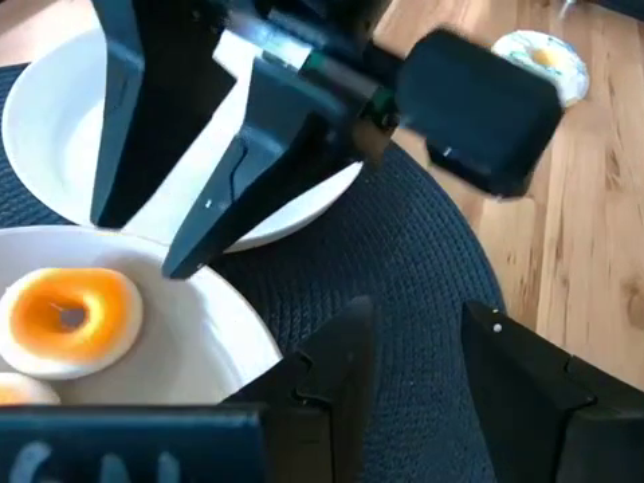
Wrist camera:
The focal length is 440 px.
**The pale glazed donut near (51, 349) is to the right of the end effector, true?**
No.

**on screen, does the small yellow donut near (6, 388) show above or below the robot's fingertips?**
Below.

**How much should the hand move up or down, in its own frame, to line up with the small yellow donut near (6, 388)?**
Down 4.5 centimeters.

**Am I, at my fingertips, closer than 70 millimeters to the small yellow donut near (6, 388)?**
No.

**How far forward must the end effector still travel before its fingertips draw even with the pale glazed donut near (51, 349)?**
4.3 centimeters.

